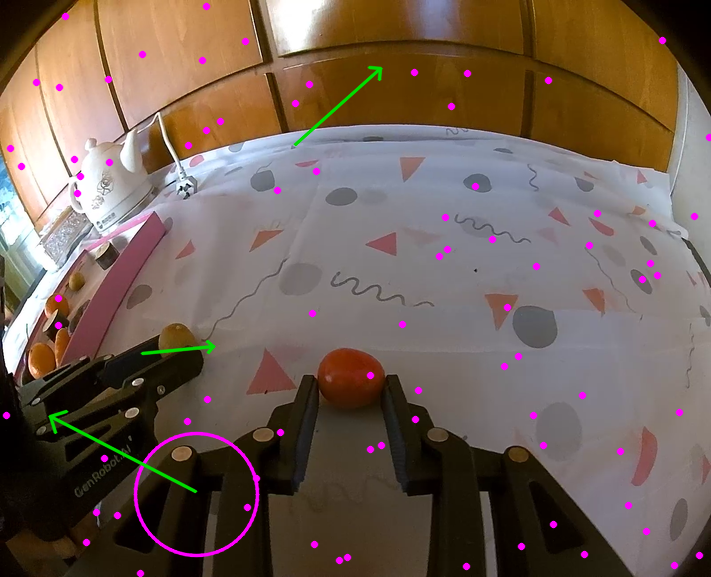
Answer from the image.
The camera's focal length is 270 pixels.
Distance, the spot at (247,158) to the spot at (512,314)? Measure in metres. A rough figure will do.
approximately 0.43 meters

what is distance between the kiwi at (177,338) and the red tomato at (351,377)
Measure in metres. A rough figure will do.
approximately 0.11 meters

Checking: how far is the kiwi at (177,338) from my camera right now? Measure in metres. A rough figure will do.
approximately 0.14 meters

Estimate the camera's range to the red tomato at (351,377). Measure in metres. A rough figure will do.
approximately 0.11 meters

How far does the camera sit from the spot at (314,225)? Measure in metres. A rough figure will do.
approximately 0.22 meters

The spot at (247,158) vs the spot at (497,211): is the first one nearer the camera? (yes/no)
no

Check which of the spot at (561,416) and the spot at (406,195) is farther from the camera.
the spot at (406,195)

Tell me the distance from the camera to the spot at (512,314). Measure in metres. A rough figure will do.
approximately 0.14 meters

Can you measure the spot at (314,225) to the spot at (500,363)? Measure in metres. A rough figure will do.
approximately 0.18 meters

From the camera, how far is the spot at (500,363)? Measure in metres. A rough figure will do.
approximately 0.12 meters

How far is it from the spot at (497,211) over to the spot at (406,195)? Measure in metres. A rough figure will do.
approximately 0.09 meters

